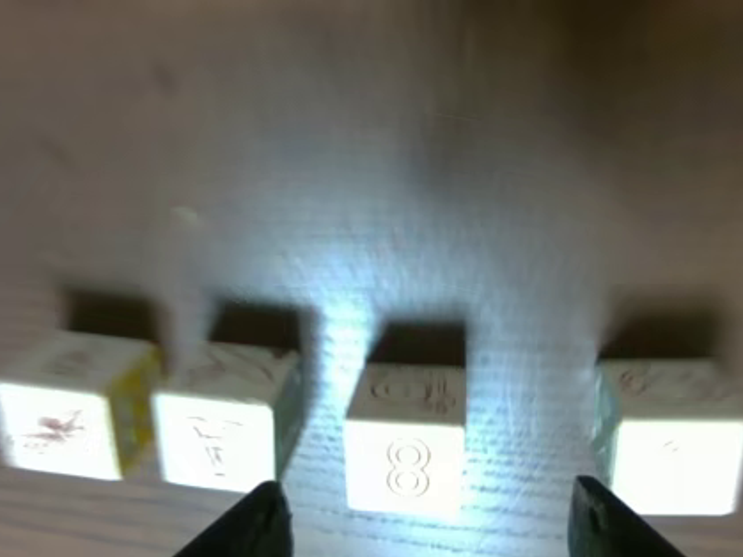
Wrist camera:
Prompt: With pixel x increasing to the right, is the image centre's x minus the small whitish printed cube at pixel (66, 398)'s x-coordinate positive or negative?
Response: positive

Prompt: Which side of the small whitish printed cube at pixel (66, 398) is its far side from the gripper, right or left, as the camera sees it?
Response: left

Prompt: Which way should the whitish block at pixel (674, 428) slide to get farther from the centre of the photo, left or right?
Response: right

Prompt: Would telling the robot to swing its gripper rightward in the camera frame send it toward it or away from it, with respect to the whitish block at pixel (674, 428)?
Response: toward it

